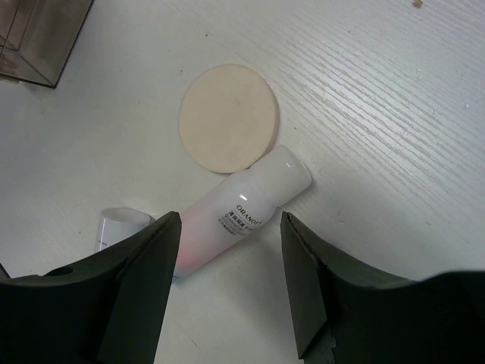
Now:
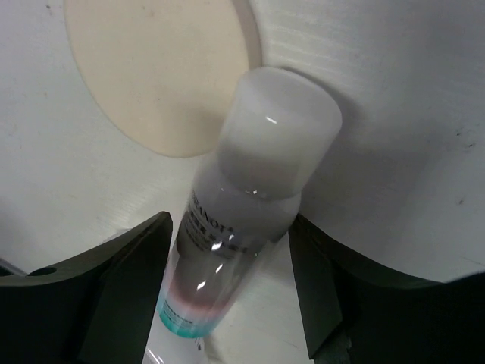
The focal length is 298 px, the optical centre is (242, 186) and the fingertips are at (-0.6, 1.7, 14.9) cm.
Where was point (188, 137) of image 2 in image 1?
[221, 162]
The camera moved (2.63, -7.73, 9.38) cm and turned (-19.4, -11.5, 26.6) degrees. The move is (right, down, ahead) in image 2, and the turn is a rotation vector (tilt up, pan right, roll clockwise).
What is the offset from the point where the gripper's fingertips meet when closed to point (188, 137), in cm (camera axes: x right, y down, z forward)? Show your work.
Match in image 1: (221, 162)
Lens distortion: small
Corrected for the turn = (221, 162) rotated by (19.4, 11.5, -26.6) degrees = (246, 56)
Disparity in y = 56 - 137 = -81 px
Pixels from centre = 56 - 186 = -130 px
Depth = (focal length * move down - pixels from centre * move ahead) / disparity = (298 * (-7.73) - (-130) * 9.38) / (-81) = (-2303.54 - (-1219.4)) / (-81) = -1084.14 / (-81) = 13.4 cm
Right of the camera = (x - centre x) * depth / focal length = (188 - 242) * 13.4 / 298 = -2.4 cm
Down from the camera = (y - centre y) * depth / focal length = (137 - 186) * 13.4 / 298 = -2.2 cm
Offset = (right, down, depth) - fingertips = (-2.4, -2.2, 13.4) - (-0.6, 1.7, 14.9) = (-1.8, -3.9, -1.5) cm
Would closing now pinch that exact spot? no
